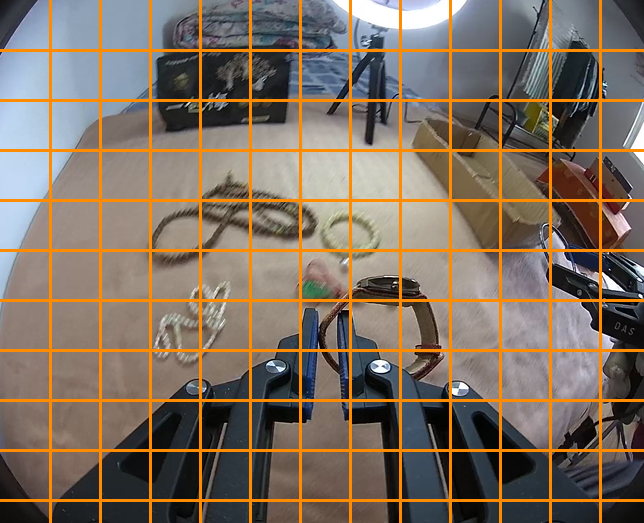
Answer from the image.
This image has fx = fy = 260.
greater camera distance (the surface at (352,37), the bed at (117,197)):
the surface at (352,37)
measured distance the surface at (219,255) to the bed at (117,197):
0.193 m
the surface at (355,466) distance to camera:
0.141 m
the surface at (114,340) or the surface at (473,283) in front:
the surface at (114,340)
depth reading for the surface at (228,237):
0.243 m
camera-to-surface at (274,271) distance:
0.228 m
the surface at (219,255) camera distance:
0.228 m
